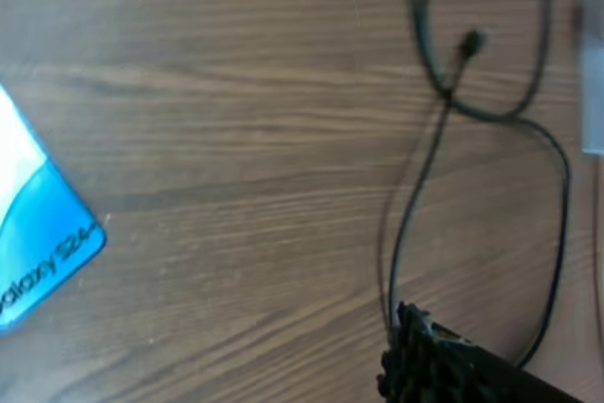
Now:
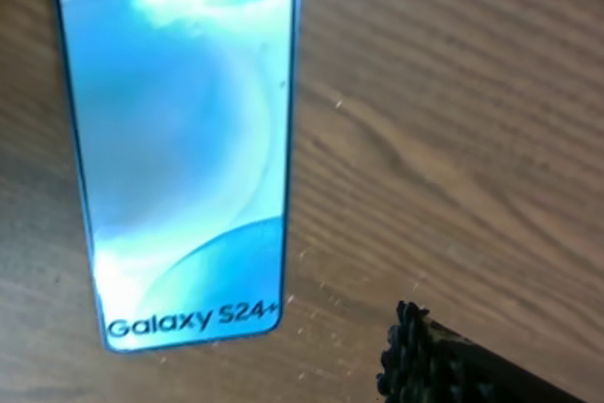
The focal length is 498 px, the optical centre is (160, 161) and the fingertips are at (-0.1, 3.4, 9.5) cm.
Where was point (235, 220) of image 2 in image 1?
[17, 182]
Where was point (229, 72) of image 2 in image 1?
out of view
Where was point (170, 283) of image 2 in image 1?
[4, 252]
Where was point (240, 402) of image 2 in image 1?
[133, 318]
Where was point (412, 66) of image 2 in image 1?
[60, 26]
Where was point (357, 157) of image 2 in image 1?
[74, 97]
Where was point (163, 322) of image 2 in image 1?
[23, 283]
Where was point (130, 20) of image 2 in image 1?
out of view
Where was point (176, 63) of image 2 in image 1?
out of view
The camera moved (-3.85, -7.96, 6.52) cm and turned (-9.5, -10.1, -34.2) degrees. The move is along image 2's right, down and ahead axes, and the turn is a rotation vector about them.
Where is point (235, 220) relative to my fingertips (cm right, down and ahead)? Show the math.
Match in image 1: (17, 182)
Lens distortion: small
Without the rotation = (17, 182) rotated by (9.5, 10.1, 34.2) degrees = (138, 46)
Shift in y = 46 - 220 = -174 px
Pixels from centre = 46 - 161 = -115 px
Depth = (focal length * move down - pixels from centre * move ahead) / shift = (498 * (-7.96) - (-115) * 6.52) / (-174) = (-3964.08 - (-749.8)) / (-174) = -3214.28 / (-174) = 18.5 cm
Right of the camera = (x - centre x) * depth / focal length = (235 - 160) * 18.5 / 498 = 2.8 cm
Down from the camera = (y - centre y) * depth / focal length = (220 - 161) * 18.5 / 498 = 2.2 cm
From the fingertips = (right, down, depth) - fingertips = (2.8, 2.2, 18.5) - (-0.1, 3.4, 9.5) = (2.9, -1.2, 9.0) cm
If I closed now, would that point be between the fingertips? no
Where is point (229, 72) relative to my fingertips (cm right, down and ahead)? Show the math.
Match in image 1: out of view, so can't triangulate
Depth by eye: about 16.2 cm
Right of the camera = (x - centre x) * depth / focal length = (229 - 160) * 16.2 / 498 = 2.2 cm
Down from the camera = (y - centre y) * depth / focal length = (72 - 161) * 16.2 / 498 = -2.9 cm
From the fingertips = (right, down, depth) - fingertips = (2.2, -2.9, 16.2) - (-0.1, 3.4, 9.5) = (2.3, -6.3, 6.7) cm
If I closed now, would that point be between the fingertips? no
